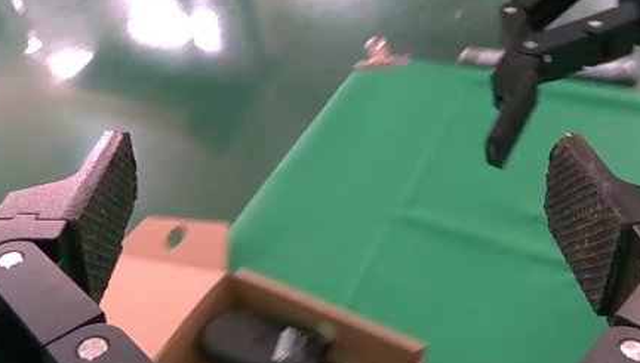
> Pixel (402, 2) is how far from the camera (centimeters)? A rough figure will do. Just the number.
239
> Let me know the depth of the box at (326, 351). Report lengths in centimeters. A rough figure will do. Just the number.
54
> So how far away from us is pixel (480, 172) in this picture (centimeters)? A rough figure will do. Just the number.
69
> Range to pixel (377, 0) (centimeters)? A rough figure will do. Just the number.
241
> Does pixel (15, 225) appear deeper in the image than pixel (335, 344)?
No.
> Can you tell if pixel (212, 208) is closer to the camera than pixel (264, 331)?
No.
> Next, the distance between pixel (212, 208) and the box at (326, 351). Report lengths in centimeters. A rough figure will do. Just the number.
116
